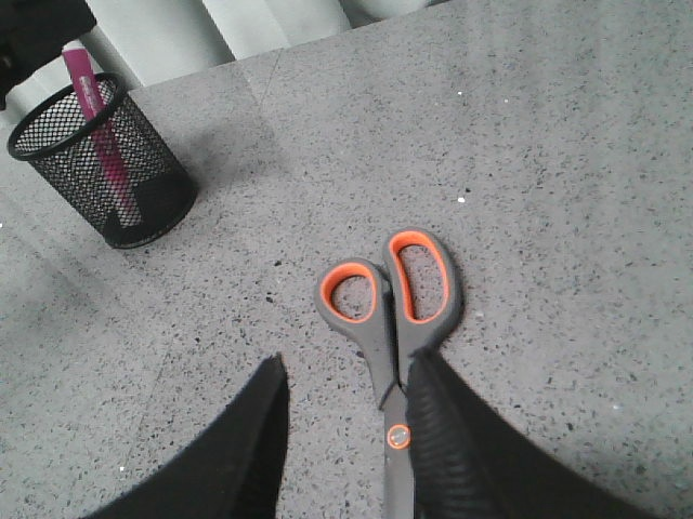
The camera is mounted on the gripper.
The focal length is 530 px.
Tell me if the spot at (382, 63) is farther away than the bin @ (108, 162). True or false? True.
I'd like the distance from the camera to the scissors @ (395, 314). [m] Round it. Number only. 0.27
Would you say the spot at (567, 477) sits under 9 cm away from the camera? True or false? True.
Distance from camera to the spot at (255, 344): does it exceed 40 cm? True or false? False.
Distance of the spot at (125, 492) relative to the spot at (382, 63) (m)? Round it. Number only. 0.37
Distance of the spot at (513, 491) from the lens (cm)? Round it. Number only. 6
